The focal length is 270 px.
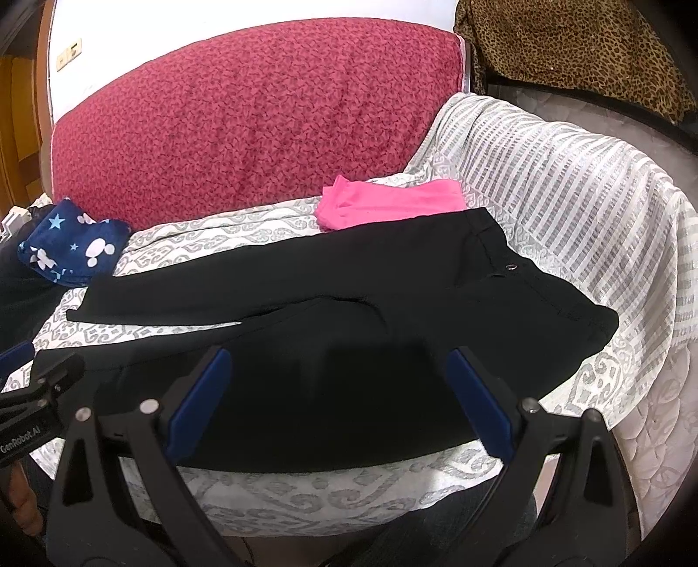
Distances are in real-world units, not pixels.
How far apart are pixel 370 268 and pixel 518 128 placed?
410mm

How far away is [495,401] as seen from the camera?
70 millimetres

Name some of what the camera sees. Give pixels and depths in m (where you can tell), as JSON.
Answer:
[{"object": "striped white cover", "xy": [567, 196]}, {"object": "waist button", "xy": [509, 266], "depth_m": 0.348}]

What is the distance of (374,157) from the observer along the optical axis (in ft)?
1.875

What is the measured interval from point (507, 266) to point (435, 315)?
0.578 feet

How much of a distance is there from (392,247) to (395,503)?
1.095ft

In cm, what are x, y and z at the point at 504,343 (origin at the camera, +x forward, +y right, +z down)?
(23.8, 17.0, 6.3)

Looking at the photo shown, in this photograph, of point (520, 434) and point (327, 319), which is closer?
point (520, 434)

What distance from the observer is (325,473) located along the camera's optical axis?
17.8cm

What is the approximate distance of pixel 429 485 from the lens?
0.164 metres

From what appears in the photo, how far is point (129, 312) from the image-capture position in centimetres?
39.7

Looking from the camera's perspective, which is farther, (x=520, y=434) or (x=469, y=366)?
(x=469, y=366)

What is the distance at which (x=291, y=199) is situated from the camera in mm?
596

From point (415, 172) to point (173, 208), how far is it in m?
0.616

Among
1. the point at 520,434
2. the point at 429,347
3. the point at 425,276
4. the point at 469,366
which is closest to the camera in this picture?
the point at 520,434

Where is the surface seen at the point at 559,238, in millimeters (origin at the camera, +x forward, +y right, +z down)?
(346, 373, -76)

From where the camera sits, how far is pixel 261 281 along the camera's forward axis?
0.374m

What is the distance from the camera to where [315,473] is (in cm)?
17.9
